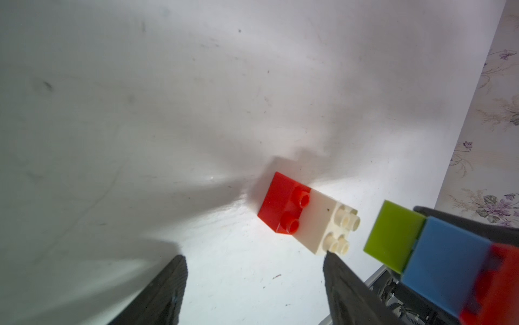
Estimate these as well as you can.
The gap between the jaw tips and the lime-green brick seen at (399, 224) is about 8.0 centimetres.
